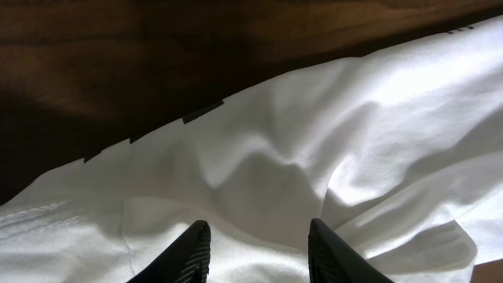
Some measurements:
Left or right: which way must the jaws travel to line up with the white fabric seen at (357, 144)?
Right.
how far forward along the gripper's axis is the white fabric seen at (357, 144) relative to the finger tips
Around 4.6 cm to go.
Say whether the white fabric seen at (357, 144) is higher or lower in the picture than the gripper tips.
The white fabric seen at (357, 144) is higher in the picture.
